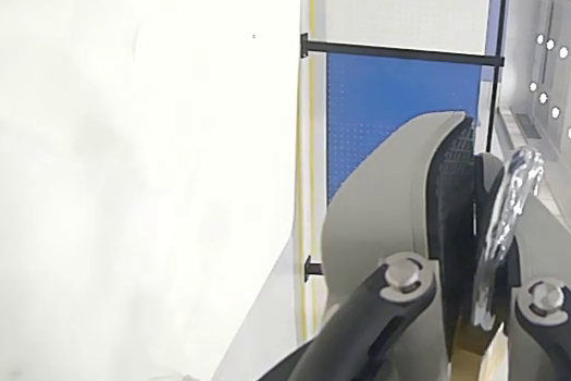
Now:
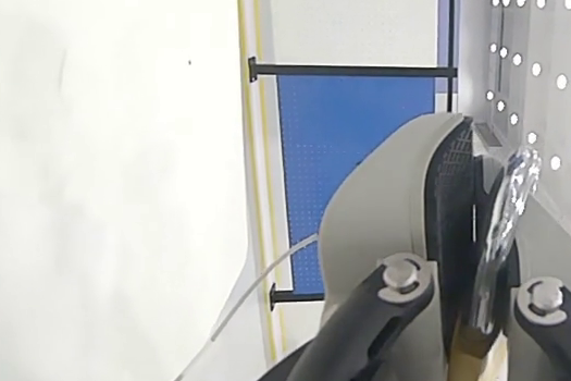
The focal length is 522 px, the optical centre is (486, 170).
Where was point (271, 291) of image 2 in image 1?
[306, 263]
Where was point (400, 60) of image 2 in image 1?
[448, 45]
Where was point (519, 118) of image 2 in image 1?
[560, 111]
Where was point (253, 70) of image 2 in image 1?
[305, 46]
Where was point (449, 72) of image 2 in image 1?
[496, 61]
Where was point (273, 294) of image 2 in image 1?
[308, 266]
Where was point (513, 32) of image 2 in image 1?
[562, 24]
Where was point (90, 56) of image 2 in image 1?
[162, 26]
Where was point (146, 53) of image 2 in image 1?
[213, 26]
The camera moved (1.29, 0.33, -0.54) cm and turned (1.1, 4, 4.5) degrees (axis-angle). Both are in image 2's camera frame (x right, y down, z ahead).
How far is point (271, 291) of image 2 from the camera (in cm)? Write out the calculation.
Match in image 1: (306, 263)
Lens distortion: small
Corrected for the turn = (306, 263) rotated by (-1.1, -4, -4.5) degrees = (272, 292)
Disparity in x = 272 - 271 = 1 px, too small to triangulate
Depth by eye ~ 356.7 cm
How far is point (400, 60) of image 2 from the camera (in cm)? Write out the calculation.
Match in image 1: (448, 45)
Lens distortion: small
Corrected for the turn = (448, 45) rotated by (-1.1, -4, -4.5) degrees = (402, 59)
Disparity in x = 402 - 400 = 2 px, too small to triangulate
Depth by eye ~ 303.3 cm
